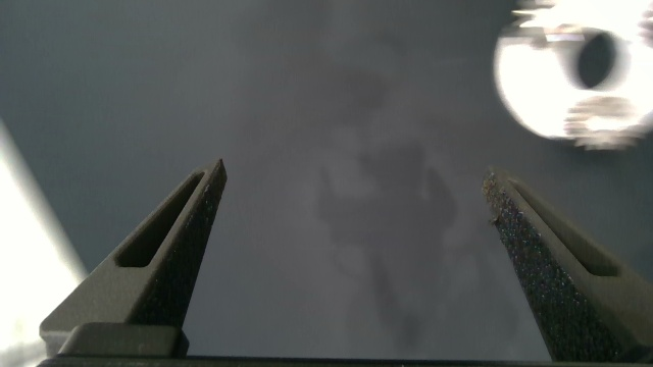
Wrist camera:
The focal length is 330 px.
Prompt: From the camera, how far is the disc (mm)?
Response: about 291 mm

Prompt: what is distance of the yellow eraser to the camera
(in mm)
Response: I can't answer that: there isn't a yellow eraser in the photo.

